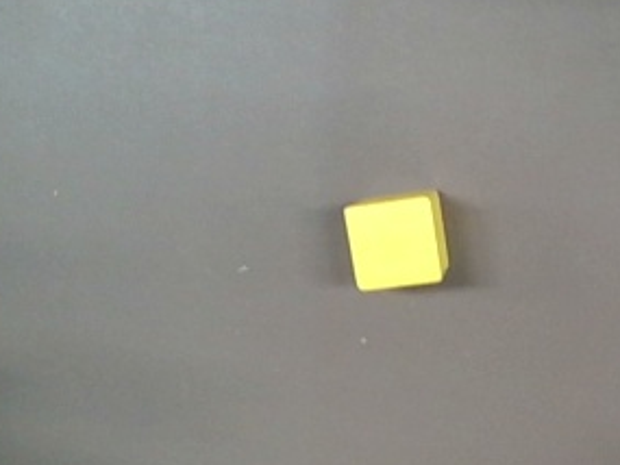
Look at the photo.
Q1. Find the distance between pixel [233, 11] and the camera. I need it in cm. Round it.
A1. 54 cm

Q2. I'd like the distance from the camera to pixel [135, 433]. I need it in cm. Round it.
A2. 59 cm

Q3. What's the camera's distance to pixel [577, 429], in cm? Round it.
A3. 51 cm

